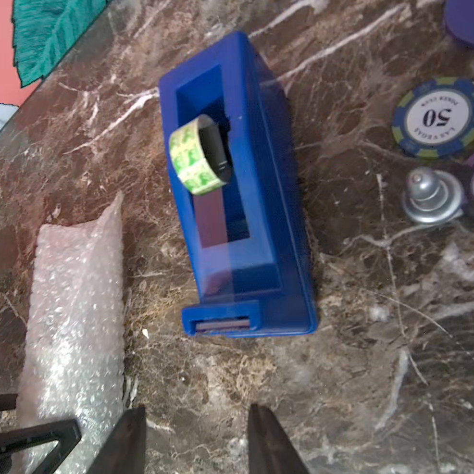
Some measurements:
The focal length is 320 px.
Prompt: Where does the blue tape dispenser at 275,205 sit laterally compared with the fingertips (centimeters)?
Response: Right 4.3 cm

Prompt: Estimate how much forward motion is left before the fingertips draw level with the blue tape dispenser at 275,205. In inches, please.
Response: 3.8 in

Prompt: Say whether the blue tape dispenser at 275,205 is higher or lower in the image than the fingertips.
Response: Higher

